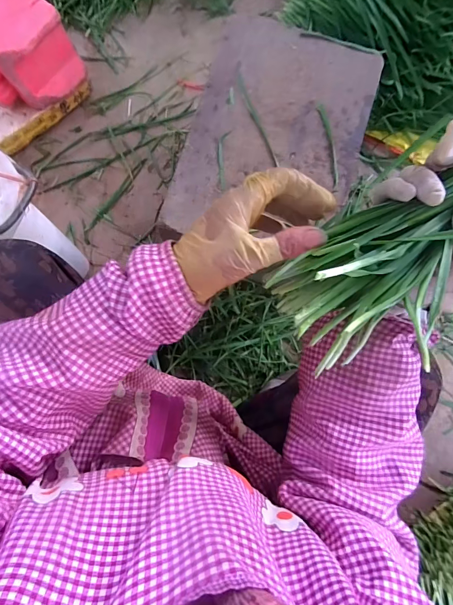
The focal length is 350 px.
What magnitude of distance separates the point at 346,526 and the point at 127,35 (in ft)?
3.494

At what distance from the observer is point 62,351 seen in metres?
0.256

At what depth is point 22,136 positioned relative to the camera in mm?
773

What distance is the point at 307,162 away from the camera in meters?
0.590

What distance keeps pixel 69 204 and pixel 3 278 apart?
0.507m

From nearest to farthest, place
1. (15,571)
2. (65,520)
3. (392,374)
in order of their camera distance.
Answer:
1. (15,571)
2. (65,520)
3. (392,374)

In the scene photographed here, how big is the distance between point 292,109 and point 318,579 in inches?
25.37

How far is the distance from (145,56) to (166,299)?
0.859 m

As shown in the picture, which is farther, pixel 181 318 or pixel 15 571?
pixel 181 318

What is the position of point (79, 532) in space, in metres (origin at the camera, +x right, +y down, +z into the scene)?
(-0.092, 0.143, 0.217)

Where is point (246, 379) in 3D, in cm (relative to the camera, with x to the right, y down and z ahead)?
(4.3, 16.4, 74.1)

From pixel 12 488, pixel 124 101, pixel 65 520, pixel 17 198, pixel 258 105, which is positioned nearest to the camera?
pixel 65 520

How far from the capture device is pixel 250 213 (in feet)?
0.834

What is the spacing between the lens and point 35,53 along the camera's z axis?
0.647 metres

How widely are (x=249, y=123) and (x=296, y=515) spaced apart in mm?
576

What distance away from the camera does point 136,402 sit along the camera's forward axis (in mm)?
390

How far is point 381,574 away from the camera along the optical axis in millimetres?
245

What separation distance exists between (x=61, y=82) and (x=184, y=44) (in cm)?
32.1

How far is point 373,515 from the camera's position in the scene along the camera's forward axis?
30.5 centimetres

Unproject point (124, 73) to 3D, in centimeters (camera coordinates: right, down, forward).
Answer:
(-24.6, -55.3, 83.8)

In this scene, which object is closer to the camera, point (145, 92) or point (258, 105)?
point (258, 105)

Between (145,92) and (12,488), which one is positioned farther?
(145,92)

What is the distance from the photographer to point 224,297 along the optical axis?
745 mm
